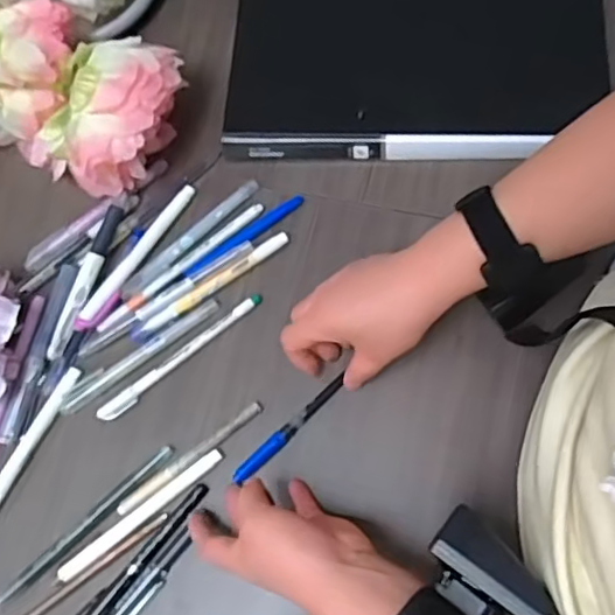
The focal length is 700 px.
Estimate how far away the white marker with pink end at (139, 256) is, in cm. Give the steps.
Endpoints: (191, 185), (77, 331)
Actual span ≈ 14.3 cm
Apparent span = √((191 - 77)² + (331 - 185)²) = 185 px
Distance from the camera = focal length × actual span / apparent span = 700 × 14.3 / 185 = 54.1 cm
